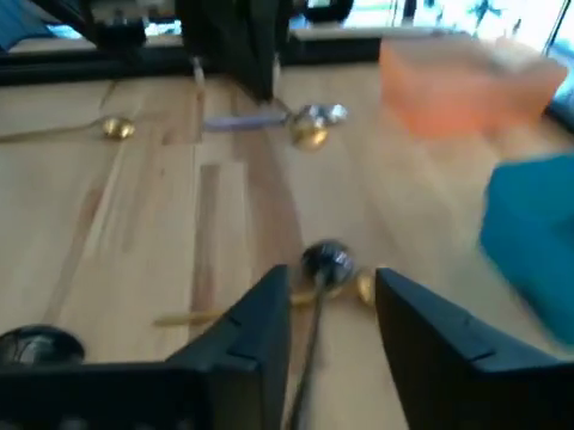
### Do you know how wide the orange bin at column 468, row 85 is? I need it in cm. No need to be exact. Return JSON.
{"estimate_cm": 20}

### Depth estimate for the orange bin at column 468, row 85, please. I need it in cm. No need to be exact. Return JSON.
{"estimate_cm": 41}

